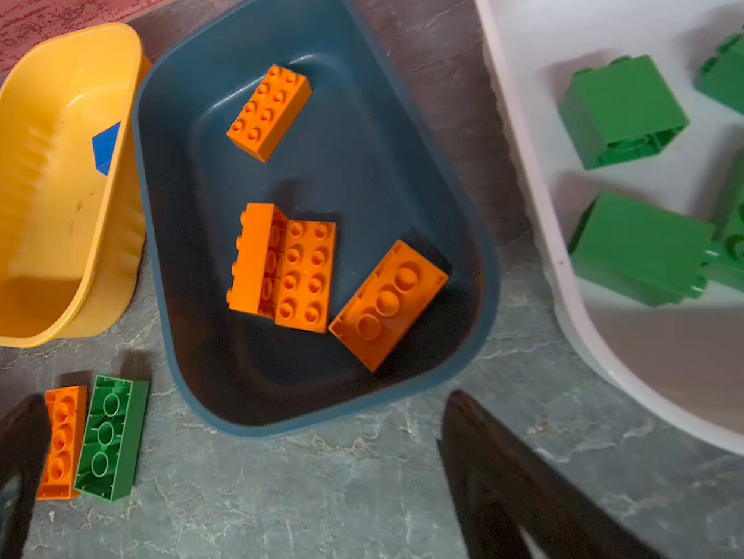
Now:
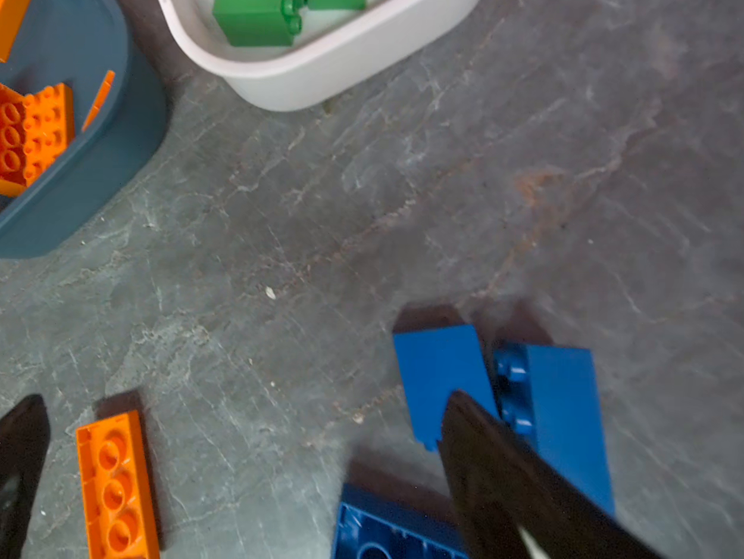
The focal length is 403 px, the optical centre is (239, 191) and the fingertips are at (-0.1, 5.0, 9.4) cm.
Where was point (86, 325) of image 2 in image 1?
[310, 504]
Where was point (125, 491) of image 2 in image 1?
out of view
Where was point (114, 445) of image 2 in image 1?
out of view
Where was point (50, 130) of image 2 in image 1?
[313, 271]
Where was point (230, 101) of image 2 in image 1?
[543, 331]
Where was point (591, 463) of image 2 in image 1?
out of view
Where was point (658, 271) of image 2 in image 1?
out of view
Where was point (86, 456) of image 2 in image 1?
out of view
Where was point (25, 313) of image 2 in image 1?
[243, 449]
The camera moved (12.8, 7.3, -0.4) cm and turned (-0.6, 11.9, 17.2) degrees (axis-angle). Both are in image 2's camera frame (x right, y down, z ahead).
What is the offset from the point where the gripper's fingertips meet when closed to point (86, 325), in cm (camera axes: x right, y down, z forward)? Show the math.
Same point in image 1: (310, 504)
Lens distortion: small
With the camera's turn undone = (310, 504) rotated by (0.6, -11.9, -17.2) degrees = (311, 465)
Shift in x = 311 - 86 = 225 px
Pixels from centre = 311 - 239 = 72 px
Depth = (focal length * move right - pixels from centre * move ahead) / shift = (403 * 12.8 - 72 * (-0.4)) / 225 = (5158.4 - (-28.8)) / 225 = 5187.2 / 225 = 23.1 cm
Right of the camera ≈ -8.8 cm
Down from the camera ≈ 7.2 cm
Offset = (right, down, depth) - fingertips = (-8.8, 7.2, 23.1) - (-0.1, 5.0, 9.4) = (-8.7, 2.2, 13.7) cm
Between the fingers? no
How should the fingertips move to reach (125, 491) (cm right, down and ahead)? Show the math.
Same point in image 1: out of view, so can't triangulate
Estimated depth ≈ 19.4 cm
Right of the camera ≈ -5.5 cm
Down from the camera ≈ 13.6 cm
Offset = (right, down, depth) - fingertips = (-5.5, 13.6, 19.4) - (-0.1, 5.0, 9.4) = (-5.4, 8.6, 10.0) cm
Between the fingers? no
